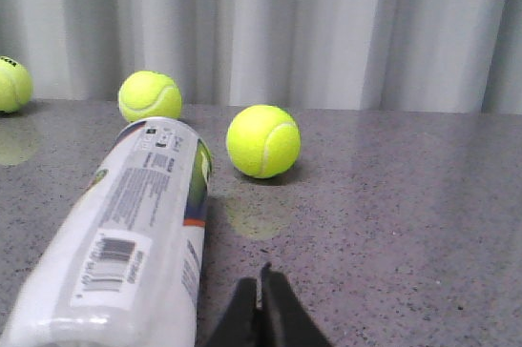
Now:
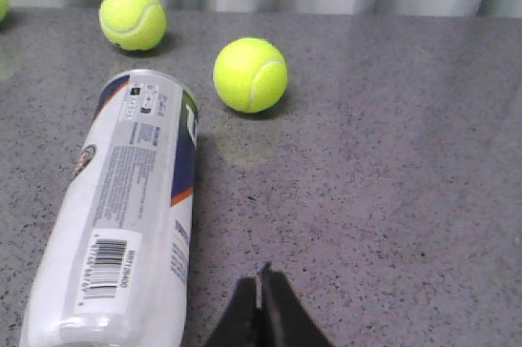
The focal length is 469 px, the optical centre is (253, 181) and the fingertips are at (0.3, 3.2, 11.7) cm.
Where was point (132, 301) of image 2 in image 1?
[139, 299]
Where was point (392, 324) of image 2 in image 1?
out of view
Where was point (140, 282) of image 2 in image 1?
[149, 283]
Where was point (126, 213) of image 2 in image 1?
[136, 219]
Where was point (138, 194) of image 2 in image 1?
[149, 206]
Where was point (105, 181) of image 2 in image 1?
[115, 193]
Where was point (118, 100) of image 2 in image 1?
[133, 137]
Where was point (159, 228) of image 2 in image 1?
[171, 239]
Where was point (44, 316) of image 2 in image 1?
[32, 310]
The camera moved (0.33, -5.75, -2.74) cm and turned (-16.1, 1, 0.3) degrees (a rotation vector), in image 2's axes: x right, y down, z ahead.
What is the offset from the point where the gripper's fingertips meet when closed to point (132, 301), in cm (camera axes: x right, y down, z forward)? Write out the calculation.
In image 1: (139, 299)
Lens distortion: small
Corrected for the turn = (139, 299) rotated by (16.1, -1, -0.3) degrees = (134, 166)
Disparity in y = 166 - 301 = -135 px
Pixels from centre = 166 - 181 = -15 px
Depth = (focal length * move down - pixels from centre * move ahead) / disparity = (469 * (-5.75) - (-15) * (-2.74)) / (-135) = (-2696.75 - 41.1) / (-135) = -2737.85 / (-135) = 20.3 cm
Right of the camera = (x - centre x) * depth / focal length = (132 - 253) * 20.3 / 469 = -5.2 cm
Down from the camera = (y - centre y) * depth / focal length = (301 - 181) * 20.3 / 469 = 5.2 cm
Offset = (right, down, depth) - fingertips = (-5.2, 5.2, 20.3) - (0.3, 3.2, 11.7) = (-5.5, 2.0, 8.6) cm
Between the fingers? no
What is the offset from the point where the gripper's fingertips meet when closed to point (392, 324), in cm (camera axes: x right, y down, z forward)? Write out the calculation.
In image 1: out of view, so can't triangulate
Depth by eye: about 28.4 cm
Right of the camera = (x - centre x) * depth / focal length = (392 - 253) * 28.4 / 469 = 8.4 cm
Down from the camera = (y - centre y) * depth / focal length = (324 - 181) * 28.4 / 469 = 8.7 cm
Offset = (right, down, depth) - fingertips = (8.4, 8.7, 28.4) - (0.3, 3.2, 11.7) = (8.1, 5.5, 16.7) cm
Between the fingers? no
